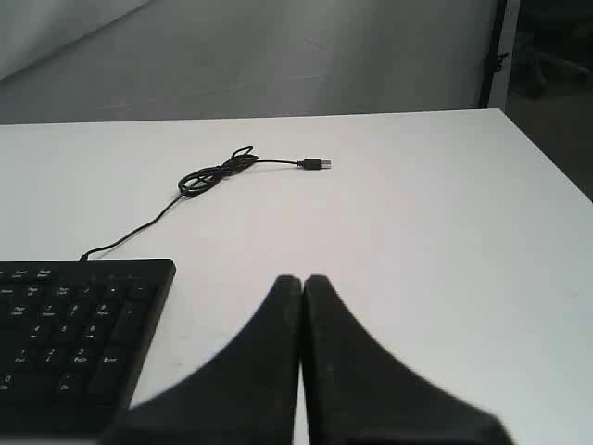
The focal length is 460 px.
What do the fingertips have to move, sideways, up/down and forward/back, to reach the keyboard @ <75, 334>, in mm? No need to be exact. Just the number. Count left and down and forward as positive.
(+139, +105, +145)

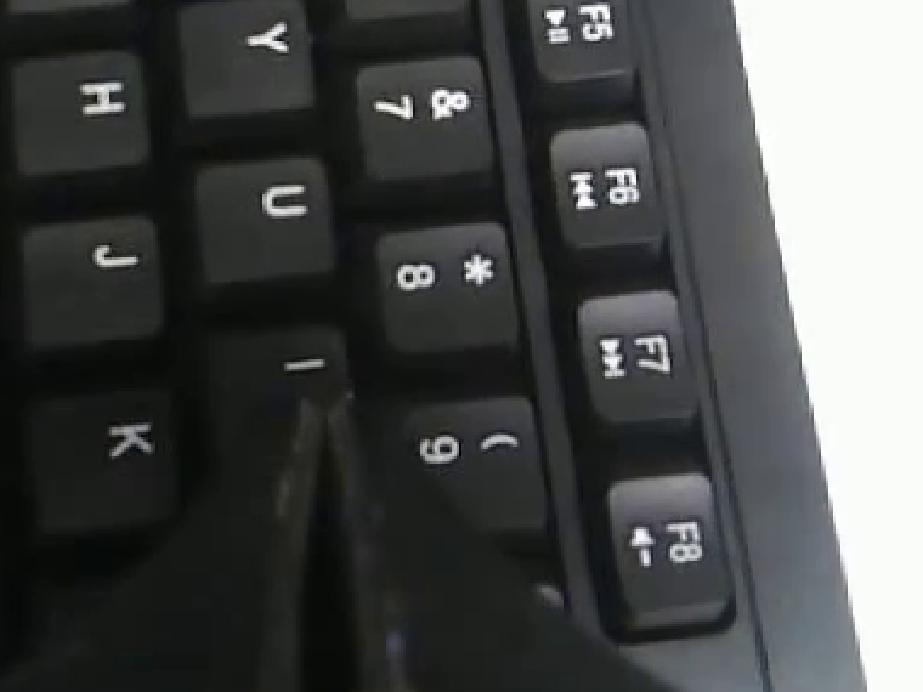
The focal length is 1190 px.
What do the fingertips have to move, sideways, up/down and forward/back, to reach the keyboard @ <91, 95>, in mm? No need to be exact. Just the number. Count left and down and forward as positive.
(+25, -39, +29)

